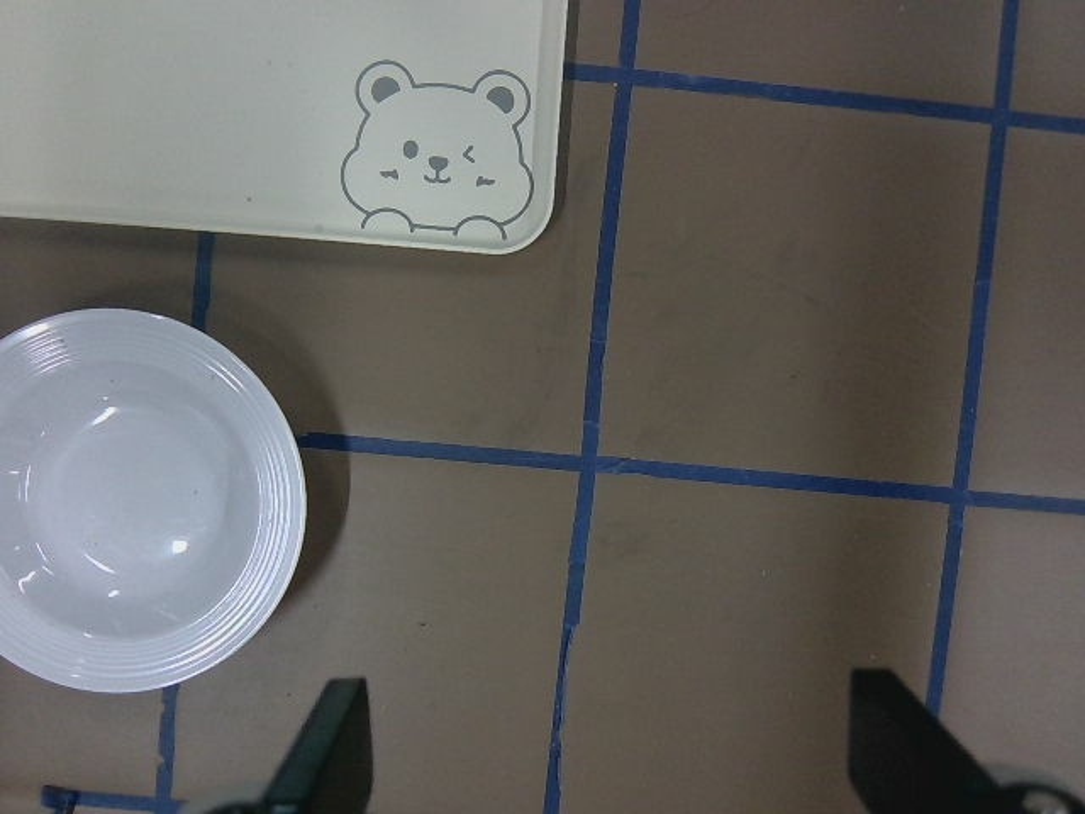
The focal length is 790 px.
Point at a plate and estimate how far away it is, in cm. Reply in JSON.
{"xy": [138, 499], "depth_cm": 48.0}
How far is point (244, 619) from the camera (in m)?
0.466
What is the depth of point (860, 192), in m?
0.490
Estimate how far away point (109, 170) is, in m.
0.473
